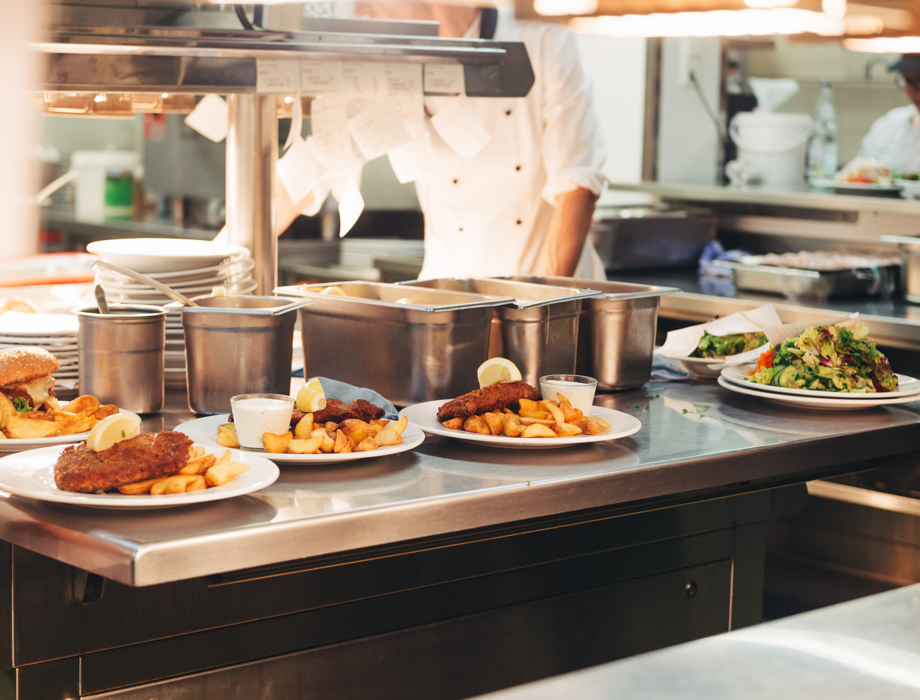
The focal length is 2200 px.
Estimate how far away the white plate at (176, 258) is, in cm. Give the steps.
Opposite edges: (87, 251), (248, 251)
True size ~ 20.8 cm
Size in pixels = 248 - 87 = 161 px
Distance from the camera = focal length * true size / size in pixels = 2200 * 20.8 / 161 = 284.2 cm
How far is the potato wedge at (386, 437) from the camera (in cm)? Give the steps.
Opposite edges: (373, 438), (400, 435)
True size ~ 3.1 cm
Size in pixels = sqrt((400 - 373)**2 + (438 - 435)**2) = 27 px
Distance from the camera = focal length * true size / size in pixels = 2200 * 3.1 / 27 = 252.6 cm
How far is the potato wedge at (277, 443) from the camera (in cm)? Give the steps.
Opposite edges: (261, 438), (291, 438)
True size ~ 3.4 cm
Size in pixels = 291 - 261 = 30 px
Distance from the camera = focal length * true size / size in pixels = 2200 * 3.4 / 30 = 249.3 cm
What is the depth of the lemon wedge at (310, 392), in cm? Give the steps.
Opposite edges: (312, 378), (312, 412)
True size ~ 4.0 cm
Size in pixels = 412 - 378 = 34 px
Distance from the camera = focal length * true size / size in pixels = 2200 * 4.0 / 34 = 258.8 cm
